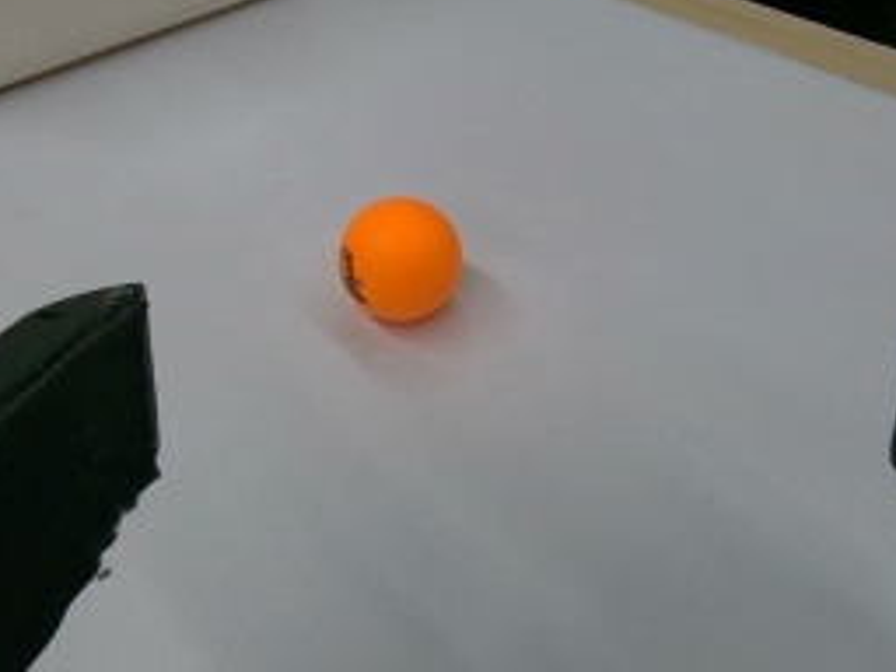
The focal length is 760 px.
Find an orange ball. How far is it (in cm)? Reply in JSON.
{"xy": [400, 243], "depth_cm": 23.1}
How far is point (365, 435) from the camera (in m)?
0.22
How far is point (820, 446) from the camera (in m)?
0.22
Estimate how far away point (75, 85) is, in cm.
37.0
